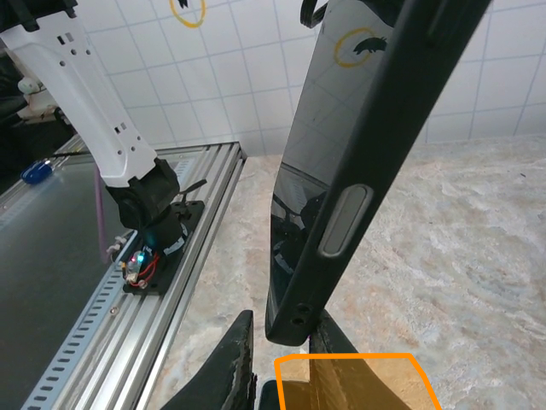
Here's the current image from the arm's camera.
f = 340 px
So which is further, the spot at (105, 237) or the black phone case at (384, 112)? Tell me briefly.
The spot at (105, 237) is deeper.
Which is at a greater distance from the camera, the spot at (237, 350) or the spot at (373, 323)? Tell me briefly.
My answer is the spot at (373, 323).
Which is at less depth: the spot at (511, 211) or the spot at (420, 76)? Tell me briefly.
The spot at (420, 76) is closer to the camera.
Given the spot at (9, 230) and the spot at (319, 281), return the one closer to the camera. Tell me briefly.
Looks like the spot at (319, 281).
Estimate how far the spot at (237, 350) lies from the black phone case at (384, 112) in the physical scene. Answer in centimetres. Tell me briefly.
Looks like 5.4 centimetres.
